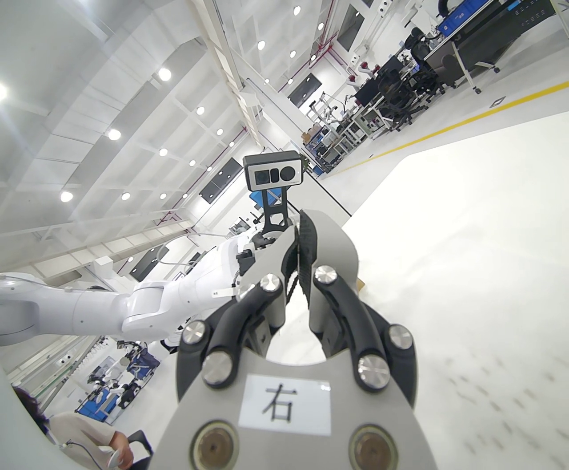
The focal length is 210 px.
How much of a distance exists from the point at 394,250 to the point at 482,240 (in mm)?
141

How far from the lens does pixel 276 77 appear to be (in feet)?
20.423

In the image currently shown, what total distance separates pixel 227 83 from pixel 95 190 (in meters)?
3.704

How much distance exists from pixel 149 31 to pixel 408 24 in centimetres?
427.8

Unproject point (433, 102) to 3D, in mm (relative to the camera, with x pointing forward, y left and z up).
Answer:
(3790, -2653, 2235)

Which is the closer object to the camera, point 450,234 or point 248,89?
point 450,234

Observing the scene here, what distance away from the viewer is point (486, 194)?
282 mm

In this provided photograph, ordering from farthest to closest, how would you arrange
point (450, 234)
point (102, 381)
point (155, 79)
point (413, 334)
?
1. point (102, 381)
2. point (155, 79)
3. point (450, 234)
4. point (413, 334)

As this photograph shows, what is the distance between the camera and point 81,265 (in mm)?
4291

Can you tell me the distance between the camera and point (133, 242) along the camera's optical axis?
19.108ft

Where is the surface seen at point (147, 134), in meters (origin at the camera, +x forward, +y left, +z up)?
(4.159, 2.937, 1.829)

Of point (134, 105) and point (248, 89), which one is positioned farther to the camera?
point (248, 89)

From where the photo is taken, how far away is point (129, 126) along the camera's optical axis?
3.587 meters

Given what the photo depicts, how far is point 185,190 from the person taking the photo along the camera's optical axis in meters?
6.845

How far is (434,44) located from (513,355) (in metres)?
4.841

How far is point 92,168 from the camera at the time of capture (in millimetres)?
3571

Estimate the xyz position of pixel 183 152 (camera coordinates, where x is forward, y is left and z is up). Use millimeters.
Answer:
(5599, 2871, 1920)

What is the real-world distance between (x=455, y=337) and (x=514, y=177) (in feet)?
0.740

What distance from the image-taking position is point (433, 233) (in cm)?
31.9

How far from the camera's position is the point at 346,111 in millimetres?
6153

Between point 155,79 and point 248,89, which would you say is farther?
point 248,89

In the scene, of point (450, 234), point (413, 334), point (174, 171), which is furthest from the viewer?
point (174, 171)

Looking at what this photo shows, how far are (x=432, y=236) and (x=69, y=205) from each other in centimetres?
556.8
